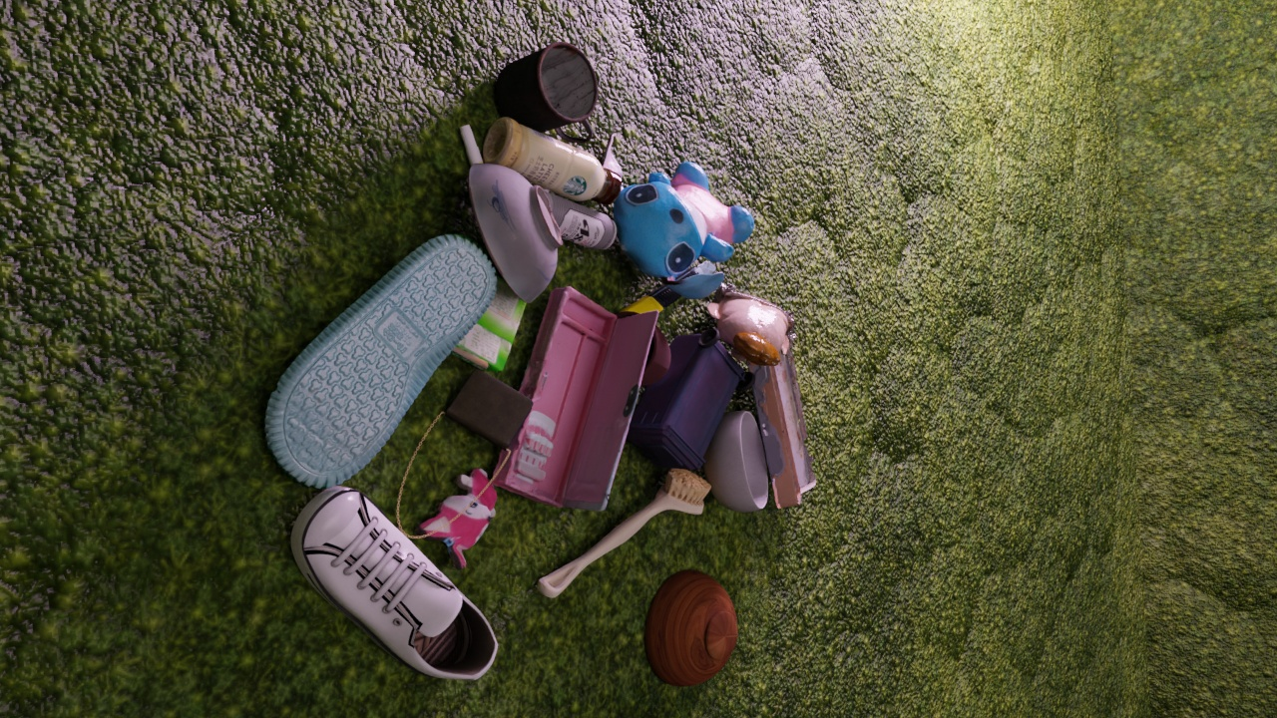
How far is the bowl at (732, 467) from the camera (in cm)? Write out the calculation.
Edge pixels: (730, 411), (748, 512)
Real size ~ 13.5 cm
Apparent size = sqrt((748 - 730)**2 + (512 - 411)**2) = 103 px
Focal length ~ 920 px
Depth = focal length * real size / apparent size = 920 * 13.5 / 103 = 120.6 cm
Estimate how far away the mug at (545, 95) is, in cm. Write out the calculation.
Edge pixels: (493, 89), (598, 89)
Real size ~ 11.5 cm
Apparent size = 598 - 493 = 105 px
Depth = focal length * real size / apparent size = 920 * 11.5 / 105 = 100.8 cm
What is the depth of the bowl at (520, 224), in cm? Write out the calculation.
Edge pixels: (475, 164), (535, 299)
Real size ~ 15.2 cm
Apparent size = sqrt((535 - 475)**2 + (299 - 164)**2) = 148 px
Depth = focal length * real size / apparent size = 920 * 15.2 / 148 = 94.5 cm
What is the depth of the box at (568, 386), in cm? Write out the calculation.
Edge pixels: (605, 308), (547, 504)
Real size ~ 22.0 cm
Apparent size = sqrt((605 - 547)**2 + (504 - 308)**2) = 204 px
Depth = focal length * real size / apparent size = 920 * 22.0 / 204 = 99.2 cm
